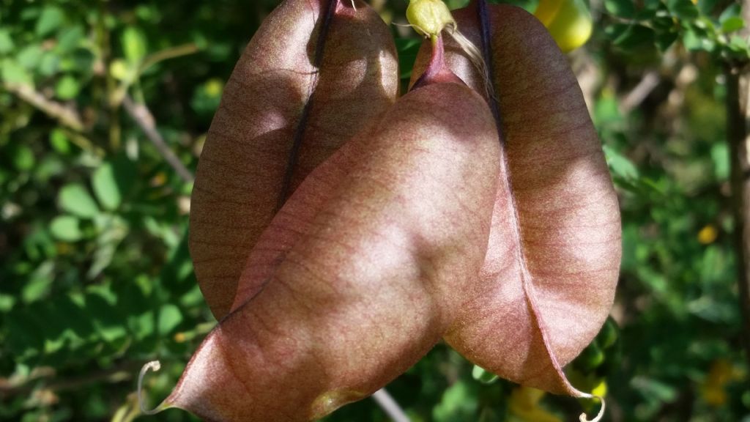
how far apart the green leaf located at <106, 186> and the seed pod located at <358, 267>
14.8 cm
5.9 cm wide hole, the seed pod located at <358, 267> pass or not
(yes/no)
yes
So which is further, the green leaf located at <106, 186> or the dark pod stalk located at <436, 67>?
the green leaf
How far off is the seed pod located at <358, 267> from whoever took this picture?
16.4 cm
